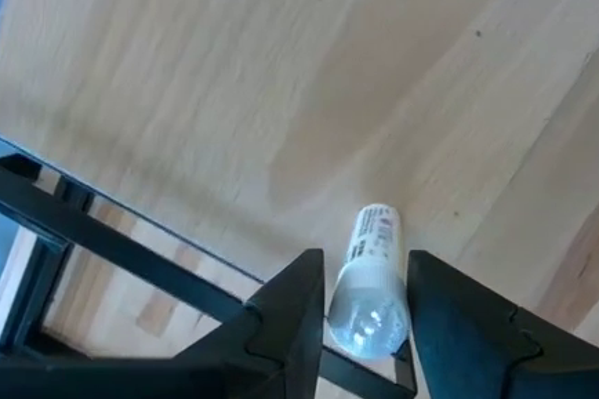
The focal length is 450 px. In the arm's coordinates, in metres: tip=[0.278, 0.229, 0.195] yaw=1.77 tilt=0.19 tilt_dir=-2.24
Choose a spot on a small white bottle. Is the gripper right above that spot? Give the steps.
Small white bottle: at (367, 316)
Spot straight below the gripper: (373, 272)
Offset right in the image: about 0.000 m
Offset up in the image: about -0.002 m
Image right, in the arm's axes = (cos(yaw), sin(yaw)) = (cos(1.77), sin(1.77)) = (-0.198, 0.980)
Image up, in the arm's axes = (-sin(yaw), cos(yaw)) = (-0.980, -0.198)
Move = offset right * image right + offset up * image up = 0.000 * (-0.198, 0.980) + (-0.002) * (-0.980, -0.198) = (0.002, 0.000) m
Target = tip + move = (0.278, 0.229) + (0.002, 0.000) = (0.280, 0.229) m
Distance to move = sqrt(0.002^2 + 0.000^2) = 0.002 m
Lined up (within 0.02 m)? 0.002 < 0.02, so yes
